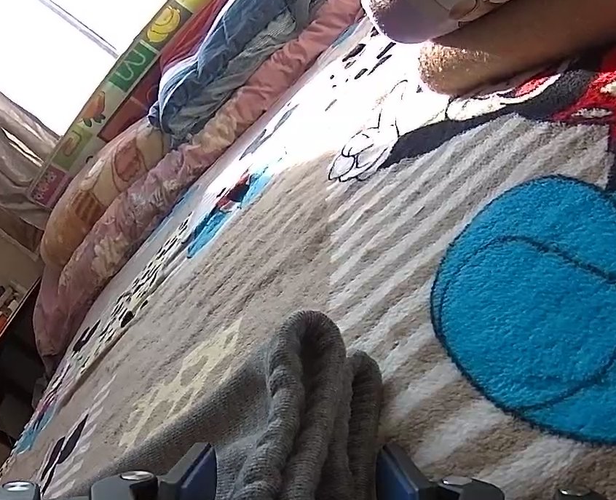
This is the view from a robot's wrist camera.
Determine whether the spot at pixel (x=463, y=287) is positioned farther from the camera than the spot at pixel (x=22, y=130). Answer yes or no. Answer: no
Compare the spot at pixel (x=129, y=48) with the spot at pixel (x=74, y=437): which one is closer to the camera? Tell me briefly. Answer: Should be the spot at pixel (x=74, y=437).
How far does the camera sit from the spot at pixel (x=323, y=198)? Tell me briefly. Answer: Close to 37.3cm.
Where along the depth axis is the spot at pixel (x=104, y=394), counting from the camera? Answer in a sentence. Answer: The depth is 51.9cm.
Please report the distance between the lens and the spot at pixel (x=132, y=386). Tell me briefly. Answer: Around 45.6cm.
